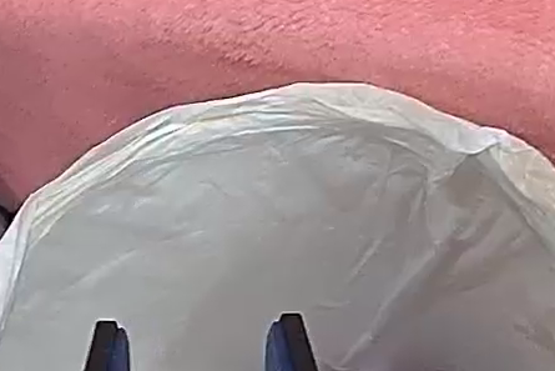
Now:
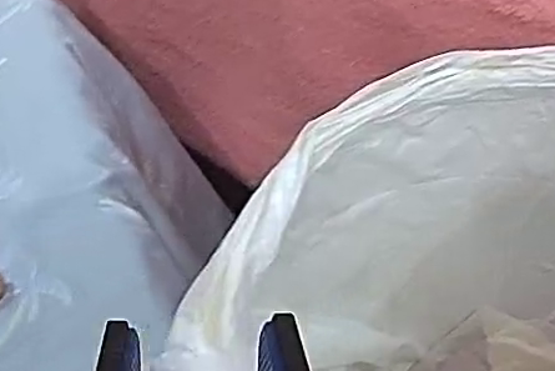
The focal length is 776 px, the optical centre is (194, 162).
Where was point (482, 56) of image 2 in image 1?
[202, 108]
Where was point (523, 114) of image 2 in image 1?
[257, 161]
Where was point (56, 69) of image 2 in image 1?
out of view
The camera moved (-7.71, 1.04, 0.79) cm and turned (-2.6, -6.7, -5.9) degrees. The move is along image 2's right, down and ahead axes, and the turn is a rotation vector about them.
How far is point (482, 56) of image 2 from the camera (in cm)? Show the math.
Match in image 1: (202, 108)
Lens distortion: too large to triangulate
Estimated depth: about 30.6 cm
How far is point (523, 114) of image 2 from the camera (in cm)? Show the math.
Match in image 1: (257, 161)
Lens distortion: too large to triangulate
Estimated depth: about 31.6 cm
